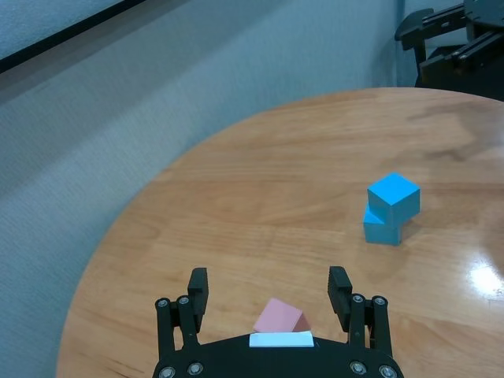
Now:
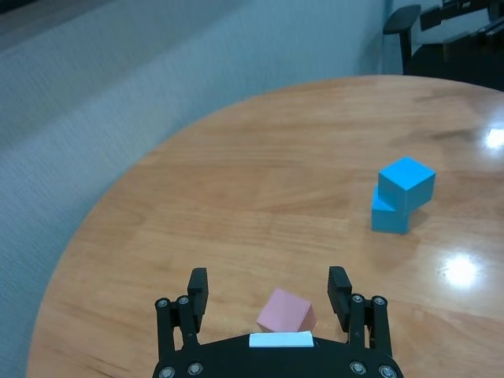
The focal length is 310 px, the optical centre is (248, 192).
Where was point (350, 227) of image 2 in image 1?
[345, 239]
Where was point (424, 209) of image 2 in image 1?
[416, 220]
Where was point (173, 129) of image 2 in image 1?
[187, 146]
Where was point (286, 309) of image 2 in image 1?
[279, 316]
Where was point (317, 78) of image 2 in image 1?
[328, 88]
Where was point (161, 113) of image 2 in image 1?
[175, 132]
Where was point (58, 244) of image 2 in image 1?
[83, 256]
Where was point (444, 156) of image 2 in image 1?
[439, 168]
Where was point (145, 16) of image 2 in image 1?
[157, 45]
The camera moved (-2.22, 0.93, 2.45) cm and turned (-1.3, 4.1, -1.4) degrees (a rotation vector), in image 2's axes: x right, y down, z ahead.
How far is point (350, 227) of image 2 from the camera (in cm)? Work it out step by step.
Match in image 1: (345, 239)
Lens distortion: small
With the camera's turn undone = (345, 239) rotated by (1.3, -4.1, 1.4) degrees = (320, 233)
Disparity in x = 320 - 350 = -30 px
Pixels from centre = 320 - 248 = 72 px
Depth = (focal length · move right - pixels from centre · move ahead) / disparity = (310 · (-2.22) - 72 · 2.45) / (-30) = (-688.2 - 176.4) / (-30) = -864.6 / (-30) = 28.8 cm
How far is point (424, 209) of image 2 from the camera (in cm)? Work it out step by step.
Match in image 1: (416, 220)
Lens distortion: small
With the camera's turn undone = (416, 220) rotated by (1.3, -4.1, 1.4) degrees = (387, 216)
Disparity in x = 387 - 424 = -37 px
Pixels from centre = 387 - 248 = 139 px
Depth = (focal length · move right - pixels from centre · move ahead) / disparity = (310 · (-2.22) - 139 · 2.45) / (-37) = (-688.2 - 340.55) / (-37) = -1028.75 / (-37) = 27.8 cm
